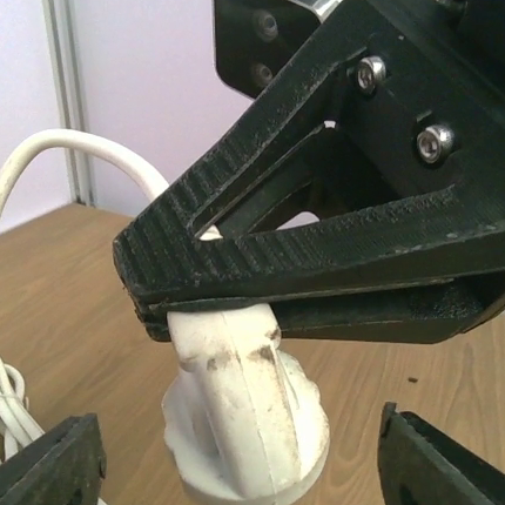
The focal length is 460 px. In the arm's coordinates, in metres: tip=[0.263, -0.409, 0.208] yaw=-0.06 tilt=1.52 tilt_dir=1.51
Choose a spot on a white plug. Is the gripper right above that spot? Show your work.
White plug: pixel (246, 426)
Where the gripper would land: (241, 443)
Error right in the image ≈ 0.000 m
Error up in the image ≈ -0.010 m (as if seen from straight overhead; perspective puts the point's pixel above the landing spot)
Image right, in the arm's axes = (cos(yaw), sin(yaw)) = (cos(-0.06), sin(-0.06)) = (0.998, -0.060)
Image up, in the arm's axes = (-sin(yaw), cos(yaw)) = (0.060, 0.998)
Move = error right * image right + error up * image up = 0.000 * (0.998, -0.060) + (-0.010) * (0.060, 0.998) = (-0.001, -0.010) m
New position = tip + move = (0.263, -0.409) + (-0.001, -0.010) = (0.262, -0.419) m
Distance to move = sqrt((-0.001)^2 + (-0.010)^2) = 0.010 m
Lined up (within 0.02 m)? 0.010 < 0.02, so yes
